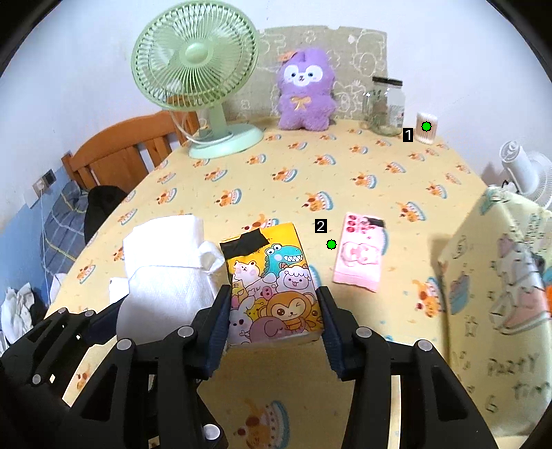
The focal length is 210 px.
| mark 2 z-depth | 0.201 m. |
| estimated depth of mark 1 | 0.349 m. |
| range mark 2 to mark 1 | 0.426 m. |
